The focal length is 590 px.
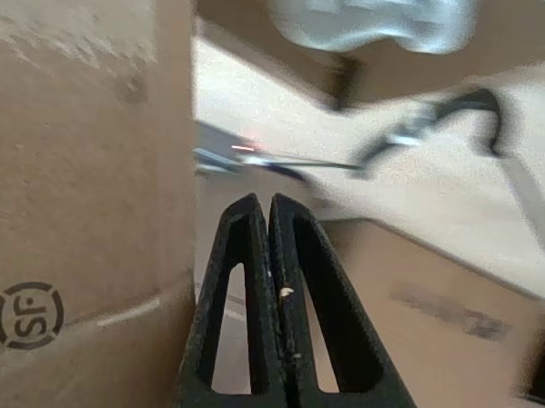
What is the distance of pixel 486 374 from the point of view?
1.367 metres

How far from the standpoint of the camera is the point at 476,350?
1362 mm

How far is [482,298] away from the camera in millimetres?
1376

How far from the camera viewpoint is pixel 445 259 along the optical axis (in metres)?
1.349

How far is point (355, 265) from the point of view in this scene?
1257 mm
